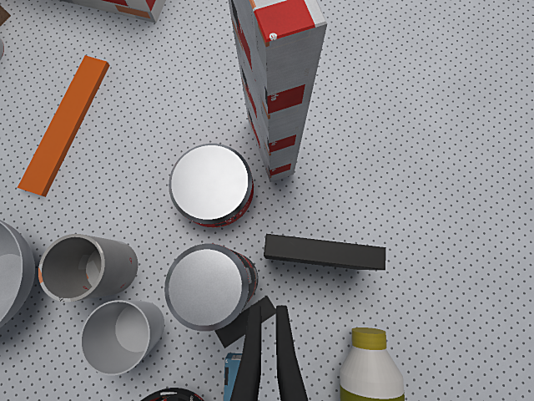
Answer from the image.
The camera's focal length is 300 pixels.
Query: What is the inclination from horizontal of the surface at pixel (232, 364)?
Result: 1°
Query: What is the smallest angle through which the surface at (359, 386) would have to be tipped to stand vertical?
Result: 53°
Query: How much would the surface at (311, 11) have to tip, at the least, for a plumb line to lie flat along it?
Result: 90°
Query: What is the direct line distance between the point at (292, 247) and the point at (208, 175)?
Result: 12 centimetres
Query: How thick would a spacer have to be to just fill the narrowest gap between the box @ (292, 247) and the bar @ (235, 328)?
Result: 4 centimetres
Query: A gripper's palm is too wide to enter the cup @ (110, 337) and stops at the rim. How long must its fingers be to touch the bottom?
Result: 5 centimetres
